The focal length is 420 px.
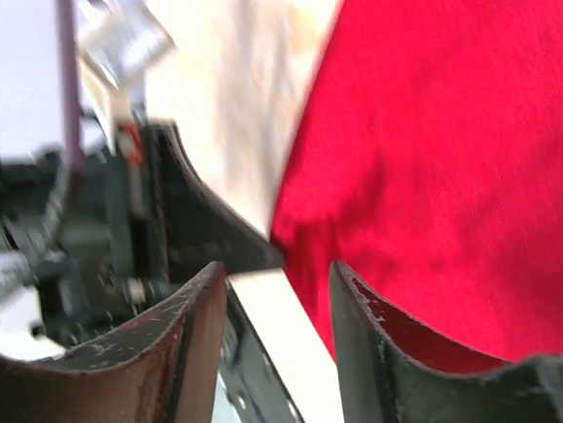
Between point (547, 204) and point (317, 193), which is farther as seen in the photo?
point (317, 193)

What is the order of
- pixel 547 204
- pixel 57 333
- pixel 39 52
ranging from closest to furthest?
1. pixel 547 204
2. pixel 57 333
3. pixel 39 52

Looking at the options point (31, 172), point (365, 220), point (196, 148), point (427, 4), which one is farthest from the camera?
point (196, 148)

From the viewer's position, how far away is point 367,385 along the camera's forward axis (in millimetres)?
73

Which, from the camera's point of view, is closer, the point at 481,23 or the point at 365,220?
the point at 481,23

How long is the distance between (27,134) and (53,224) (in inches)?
16.91

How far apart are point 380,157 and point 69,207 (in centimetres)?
16.6

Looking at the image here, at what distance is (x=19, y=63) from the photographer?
51.6cm

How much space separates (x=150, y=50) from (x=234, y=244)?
12.2 centimetres

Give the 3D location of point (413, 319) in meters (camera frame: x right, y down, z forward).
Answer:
(0.030, 0.024, 0.094)

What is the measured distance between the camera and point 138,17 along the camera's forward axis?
0.708 feet

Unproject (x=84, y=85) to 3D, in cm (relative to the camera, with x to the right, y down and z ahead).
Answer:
(-10.1, -6.5, 21.6)

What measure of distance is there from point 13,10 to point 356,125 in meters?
0.479

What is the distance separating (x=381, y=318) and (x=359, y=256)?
0.408 feet

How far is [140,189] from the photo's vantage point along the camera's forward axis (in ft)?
0.748

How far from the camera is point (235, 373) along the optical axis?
404mm

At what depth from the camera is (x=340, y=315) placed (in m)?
0.108

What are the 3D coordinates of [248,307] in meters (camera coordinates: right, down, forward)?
(-0.029, 0.084, 0.368)

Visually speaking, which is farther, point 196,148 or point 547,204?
point 196,148

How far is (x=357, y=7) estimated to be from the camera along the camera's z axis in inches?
7.21

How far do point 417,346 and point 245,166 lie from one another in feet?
0.857

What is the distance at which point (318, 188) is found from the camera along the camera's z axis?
237 millimetres

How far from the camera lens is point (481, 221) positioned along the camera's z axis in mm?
151
